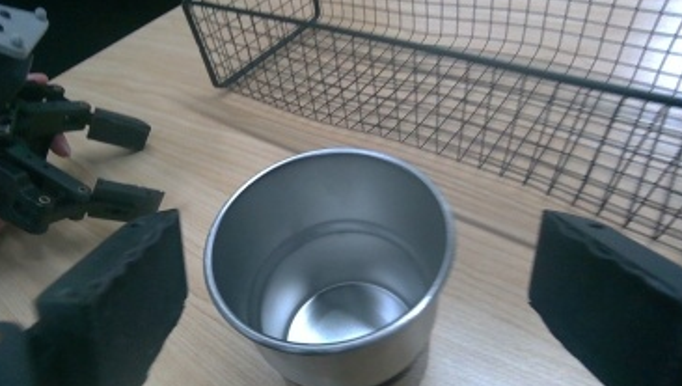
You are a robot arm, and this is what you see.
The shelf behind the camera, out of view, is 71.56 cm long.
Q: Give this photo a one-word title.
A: Robotics
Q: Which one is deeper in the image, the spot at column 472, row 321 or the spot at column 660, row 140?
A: spot at column 660, row 140
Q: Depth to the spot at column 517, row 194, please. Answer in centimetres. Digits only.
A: 23.3
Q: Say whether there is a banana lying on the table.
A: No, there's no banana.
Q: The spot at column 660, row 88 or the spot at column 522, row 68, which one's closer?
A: spot at column 522, row 68
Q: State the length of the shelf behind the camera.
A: The shelf is 71.56 cm long.
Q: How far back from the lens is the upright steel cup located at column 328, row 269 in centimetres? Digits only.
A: 19.2
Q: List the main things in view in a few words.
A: Metal cup, wire basket, gripper fingers, wooden table
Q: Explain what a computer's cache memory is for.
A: Cache memory keeps frequently used data close to the processor so it can be accessed faster.
